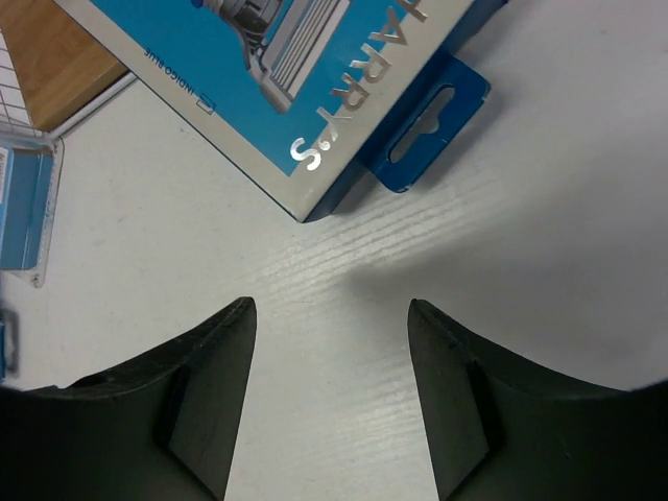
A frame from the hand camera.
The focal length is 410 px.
Pushing it toward the image centre, which direction does the light-brown wooden board at (64, 68) go: left or right? -> right
To push the light-brown wooden board at (64, 68) off the farther of the photo's left and right edges, which side of it do I poke, right or left? -> left
